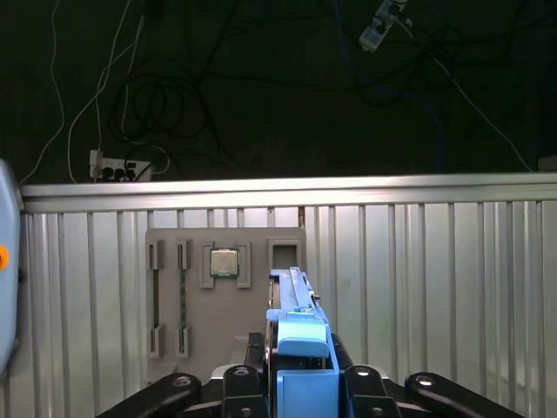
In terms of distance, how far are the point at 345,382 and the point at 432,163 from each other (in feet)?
4.435

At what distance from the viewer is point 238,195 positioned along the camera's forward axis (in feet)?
1.484

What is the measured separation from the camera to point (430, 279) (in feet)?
1.499

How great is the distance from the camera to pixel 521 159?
4.307 ft

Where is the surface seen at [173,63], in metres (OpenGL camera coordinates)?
(-0.394, 0.565, -1.284)

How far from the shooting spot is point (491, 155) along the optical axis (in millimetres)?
1310

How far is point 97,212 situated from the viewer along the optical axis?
1.478ft

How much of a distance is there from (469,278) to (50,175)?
140.5 centimetres

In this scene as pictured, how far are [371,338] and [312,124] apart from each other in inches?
38.49

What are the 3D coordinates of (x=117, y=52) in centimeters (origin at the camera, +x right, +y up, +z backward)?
(-60.6, 60.6, -128.5)

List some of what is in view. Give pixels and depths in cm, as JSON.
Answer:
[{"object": "grey fixture plate", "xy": [235, 312], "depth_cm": 44.5}, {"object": "processor chip", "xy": [224, 261], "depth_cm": 43.3}, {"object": "ribbed bench", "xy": [435, 288], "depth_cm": 45.7}]

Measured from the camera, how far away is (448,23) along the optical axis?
1.288 meters

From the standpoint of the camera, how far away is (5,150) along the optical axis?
4.212ft

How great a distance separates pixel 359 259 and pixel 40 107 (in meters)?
1.383

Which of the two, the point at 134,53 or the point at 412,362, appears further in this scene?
the point at 134,53

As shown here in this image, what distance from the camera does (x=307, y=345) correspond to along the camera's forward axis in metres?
0.116

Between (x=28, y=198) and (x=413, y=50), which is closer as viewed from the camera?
(x=28, y=198)

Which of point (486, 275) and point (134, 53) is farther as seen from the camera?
point (134, 53)
